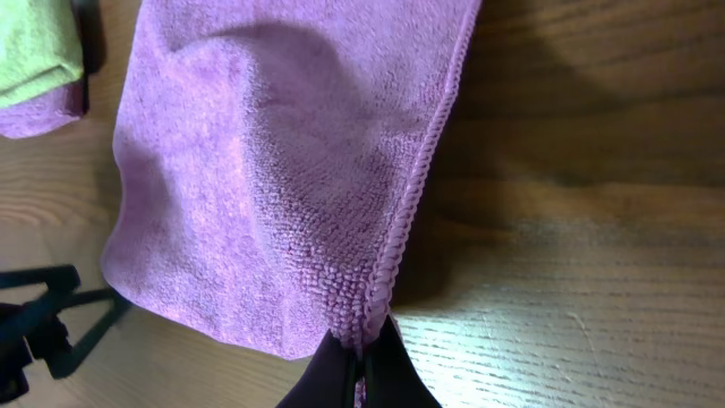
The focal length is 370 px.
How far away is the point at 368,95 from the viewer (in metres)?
0.17

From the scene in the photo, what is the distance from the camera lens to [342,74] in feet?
0.59

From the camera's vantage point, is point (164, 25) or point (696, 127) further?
point (164, 25)

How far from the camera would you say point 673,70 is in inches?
4.65

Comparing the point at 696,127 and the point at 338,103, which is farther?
the point at 338,103

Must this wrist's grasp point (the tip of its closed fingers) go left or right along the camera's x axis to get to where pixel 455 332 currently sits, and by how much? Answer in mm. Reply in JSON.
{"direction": "right", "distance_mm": 42}

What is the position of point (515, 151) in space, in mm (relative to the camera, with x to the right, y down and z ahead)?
(62, -20, 144)

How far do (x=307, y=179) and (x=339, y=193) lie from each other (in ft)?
0.05

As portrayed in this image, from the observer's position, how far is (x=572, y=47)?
132mm

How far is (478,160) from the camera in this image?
0.15 m

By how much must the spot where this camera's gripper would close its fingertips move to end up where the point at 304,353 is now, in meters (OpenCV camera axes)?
(-0.028, 0.044, 0.097)

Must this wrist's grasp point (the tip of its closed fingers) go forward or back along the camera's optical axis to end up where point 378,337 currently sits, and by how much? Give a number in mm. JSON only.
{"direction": "back", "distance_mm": 20}

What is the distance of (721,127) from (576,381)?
0.10m

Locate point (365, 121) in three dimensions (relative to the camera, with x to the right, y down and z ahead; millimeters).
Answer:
(3, -37, 168)

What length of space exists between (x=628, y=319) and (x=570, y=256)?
2.7 centimetres

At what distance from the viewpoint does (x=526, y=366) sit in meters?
0.14

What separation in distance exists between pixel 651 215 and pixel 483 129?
0.07 meters

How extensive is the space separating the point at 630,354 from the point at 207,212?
0.23m

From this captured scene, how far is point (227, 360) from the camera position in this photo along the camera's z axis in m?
0.24

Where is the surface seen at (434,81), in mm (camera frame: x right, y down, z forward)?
(32, -51, 155)

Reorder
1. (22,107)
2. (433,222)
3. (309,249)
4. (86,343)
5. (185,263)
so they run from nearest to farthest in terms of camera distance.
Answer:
1. (309,249)
2. (433,222)
3. (185,263)
4. (86,343)
5. (22,107)

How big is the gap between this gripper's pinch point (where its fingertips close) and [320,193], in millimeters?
60

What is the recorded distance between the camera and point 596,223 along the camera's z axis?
131 millimetres

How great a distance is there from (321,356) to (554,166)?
0.376 ft

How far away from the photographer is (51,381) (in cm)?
40.9

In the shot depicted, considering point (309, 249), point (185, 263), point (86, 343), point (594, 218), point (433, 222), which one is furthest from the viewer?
point (86, 343)

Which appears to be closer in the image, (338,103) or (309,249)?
(309,249)
